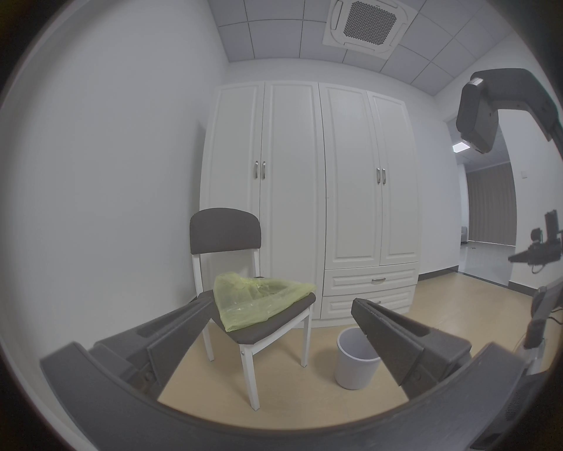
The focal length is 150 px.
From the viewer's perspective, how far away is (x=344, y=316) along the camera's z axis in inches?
36.25

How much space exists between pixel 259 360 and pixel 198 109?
1902 millimetres

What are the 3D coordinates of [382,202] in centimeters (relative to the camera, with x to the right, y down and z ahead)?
(67.2, -15.9, 88.8)

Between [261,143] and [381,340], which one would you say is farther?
[261,143]

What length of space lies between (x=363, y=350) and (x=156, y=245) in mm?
1279

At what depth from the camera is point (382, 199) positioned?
0.89 m

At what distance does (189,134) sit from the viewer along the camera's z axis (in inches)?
38.56

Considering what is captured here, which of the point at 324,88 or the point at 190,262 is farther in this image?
the point at 190,262

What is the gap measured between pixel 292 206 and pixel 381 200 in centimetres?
59.6

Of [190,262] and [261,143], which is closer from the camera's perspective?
[261,143]

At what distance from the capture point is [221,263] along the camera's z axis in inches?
35.90

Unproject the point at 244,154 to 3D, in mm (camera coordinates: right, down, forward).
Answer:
(-231, -450, 886)

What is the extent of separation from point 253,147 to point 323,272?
35.20 inches

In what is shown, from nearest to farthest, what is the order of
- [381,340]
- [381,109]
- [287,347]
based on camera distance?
[381,340] → [287,347] → [381,109]

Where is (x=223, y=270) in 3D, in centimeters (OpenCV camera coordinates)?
(-36.6, 28.0, 91.2)

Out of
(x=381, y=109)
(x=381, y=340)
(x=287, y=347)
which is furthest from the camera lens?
(x=381, y=109)

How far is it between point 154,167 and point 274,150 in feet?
2.41

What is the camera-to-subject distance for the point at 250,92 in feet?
2.85

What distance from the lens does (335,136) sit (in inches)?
34.45

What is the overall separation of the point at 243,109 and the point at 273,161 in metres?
0.46

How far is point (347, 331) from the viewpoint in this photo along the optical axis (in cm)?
59.2

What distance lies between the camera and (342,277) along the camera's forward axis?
906mm

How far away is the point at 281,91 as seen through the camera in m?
0.87
